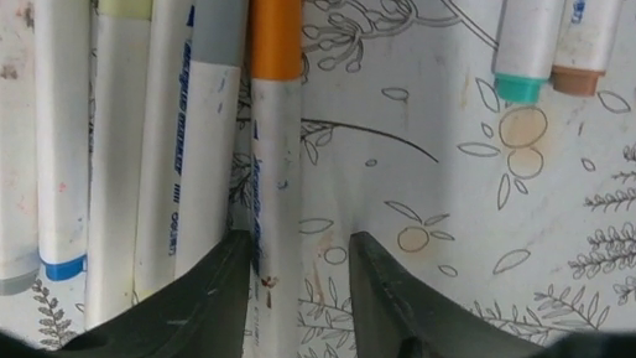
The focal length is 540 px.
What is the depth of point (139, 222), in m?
0.140
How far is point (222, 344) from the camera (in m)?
0.104
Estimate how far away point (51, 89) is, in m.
0.129
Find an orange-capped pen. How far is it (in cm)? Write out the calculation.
Pixel: (275, 120)
Endpoints: (254, 172), (300, 172)
Size in the image = 300 − 254 = 46 px
Physical size ≈ 1.2 cm
Distance = focal length × physical size ÷ size in the image = 540 × 1.2 ÷ 46 = 14.1 cm
